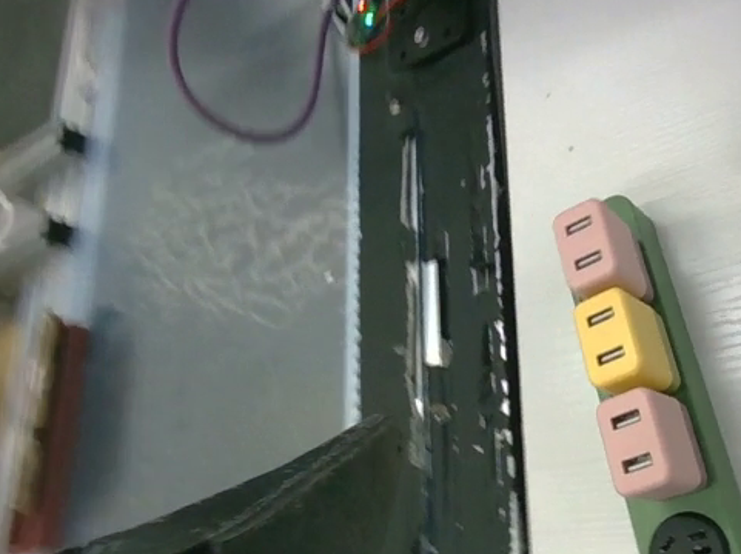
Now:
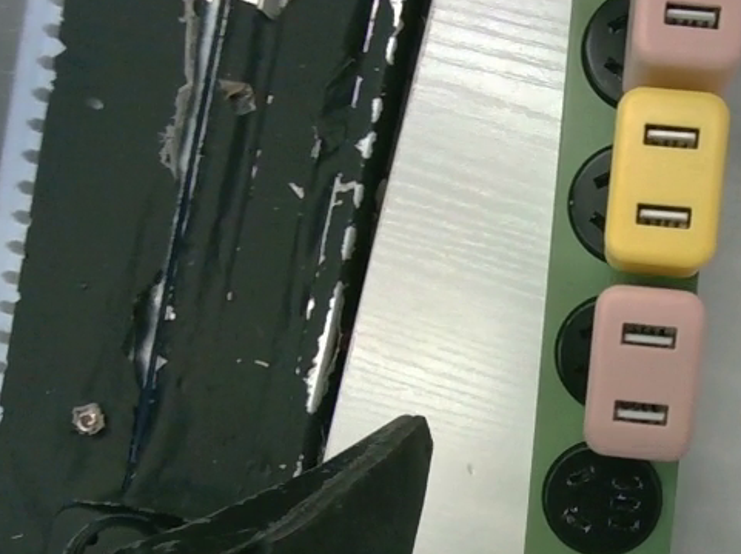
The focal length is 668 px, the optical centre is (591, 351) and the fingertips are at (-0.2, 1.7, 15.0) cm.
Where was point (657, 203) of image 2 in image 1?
[605, 351]
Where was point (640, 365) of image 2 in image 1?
[628, 437]
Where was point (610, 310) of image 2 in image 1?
[601, 414]
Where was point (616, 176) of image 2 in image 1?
[584, 348]
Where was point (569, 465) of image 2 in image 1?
[657, 540]
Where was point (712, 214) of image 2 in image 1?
[635, 343]
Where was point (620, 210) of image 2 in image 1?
[590, 363]
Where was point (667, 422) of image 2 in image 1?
[653, 462]
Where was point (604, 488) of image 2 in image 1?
[685, 546]
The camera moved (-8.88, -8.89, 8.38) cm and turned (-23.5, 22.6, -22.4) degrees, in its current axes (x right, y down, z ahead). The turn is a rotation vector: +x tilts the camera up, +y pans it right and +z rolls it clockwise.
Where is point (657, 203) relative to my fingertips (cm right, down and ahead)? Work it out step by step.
Same point in image 1: (605, 351)
Lens distortion: small
With the camera's turn undone = (605, 351) rotated by (23.5, -22.6, 22.4) degrees = (381, 2)
Parallax in x = 381 − 657 = -276 px
Pixels from centre = 381 − 591 = -210 px
Depth = (focal length × move right − pixels from centre × move ahead) / parallax = (668 × (-8.88) − (-210) × 8.38) / (-276) = (-5931.84 − (-1759.8)) / (-276) = -4172.04 / (-276) = 15.1 cm
Right of the camera = (x − centre x) × depth / focal length = (657 − 591) × 15.1 / 668 = 1.5 cm
Down from the camera = (y − centre y) × depth / focal length = (203 − 351) × 15.1 / 668 = -3.3 cm
From the fingertips = (right, down, depth) − fingertips = (1.5, -3.3, 15.1) − (-0.2, 1.7, 15.0) = (1.7, -5.0, 0.1) cm
Is that point where the fingertips would close? no
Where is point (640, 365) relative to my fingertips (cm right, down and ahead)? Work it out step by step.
Same point in image 1: (628, 437)
Lens distortion: small
With the camera's turn undone = (628, 437) rotated by (23.5, -22.6, 22.4) degrees = (373, 110)
Parallax in x = 373 − 640 = -267 px
Pixels from centre = 373 − 591 = -218 px
Depth = (focal length × move right − pixels from centre × move ahead) / parallax = (668 × (-8.88) − (-218) × 8.38) / (-267) = (-5931.84 − (-1826.84)) / (-267) = -4105 / (-267) = 15.4 cm
Right of the camera = (x − centre x) × depth / focal length = (640 − 591) × 15.4 / 668 = 1.1 cm
Down from the camera = (y − centre y) × depth / focal length = (365 − 351) × 15.4 / 668 = 0.3 cm
From the fingertips = (right, down, depth) − fingertips = (1.1, 0.3, 15.4) − (-0.2, 1.7, 15.0) = (1.3, -1.4, 0.4) cm
Is that point where the fingertips would close? maybe
